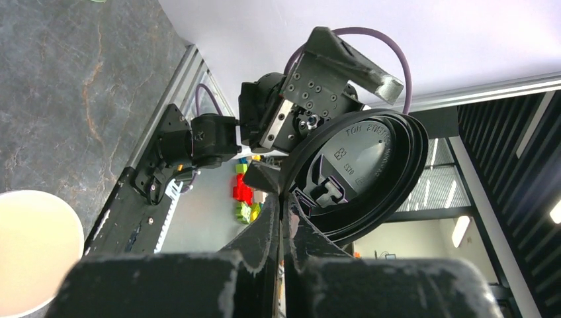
Which has the larger depth value, the spot at (69,82) or the spot at (34,271)?
1. the spot at (69,82) 2. the spot at (34,271)
1
Check whether the distance from the camera to the spot at (155,33) is below 79 centimeters.
1. Yes 2. No
1
Need to know how much deeper the spot at (466,80) is than the spot at (118,122).
1. 144.9 centimeters 2. 30.9 centimeters 3. 66.9 centimeters
2
